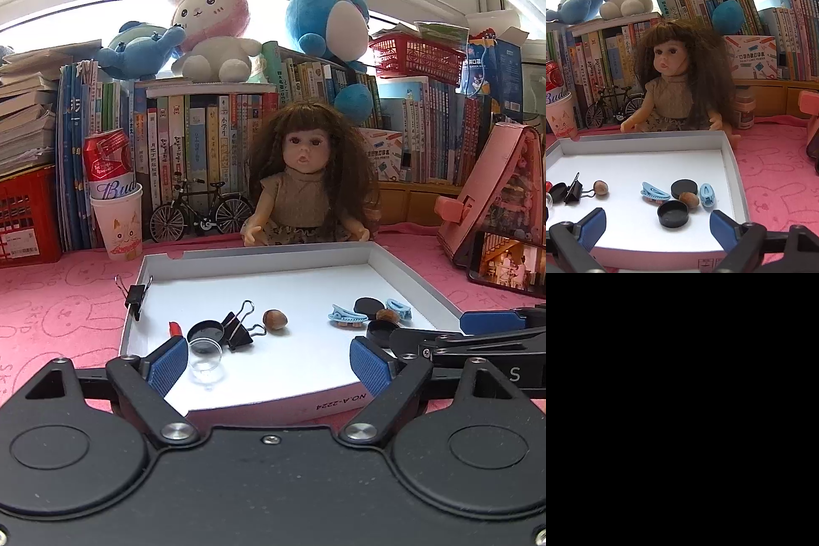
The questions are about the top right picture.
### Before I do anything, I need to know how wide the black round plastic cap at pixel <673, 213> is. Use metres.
0.033 metres.

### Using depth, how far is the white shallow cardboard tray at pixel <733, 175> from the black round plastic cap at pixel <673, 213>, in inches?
3.4 inches.

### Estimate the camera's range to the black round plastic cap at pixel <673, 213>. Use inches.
9.3 inches.

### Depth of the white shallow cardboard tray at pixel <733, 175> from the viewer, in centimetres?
25.6 centimetres.

